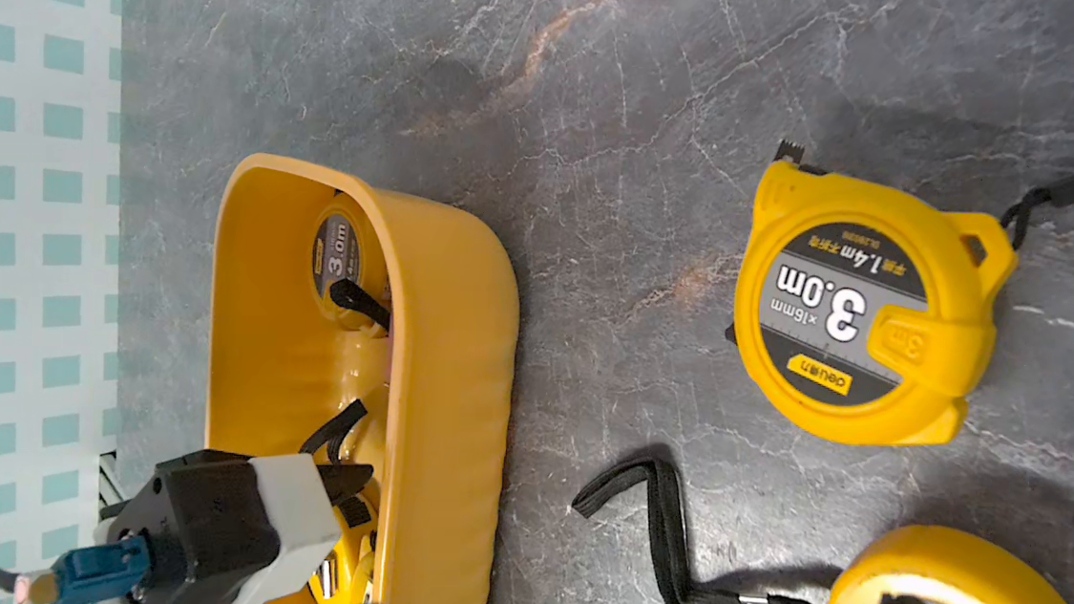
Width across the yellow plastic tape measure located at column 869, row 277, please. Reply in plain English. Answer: The width of the yellow plastic tape measure located at column 869, row 277 is 6 cm.
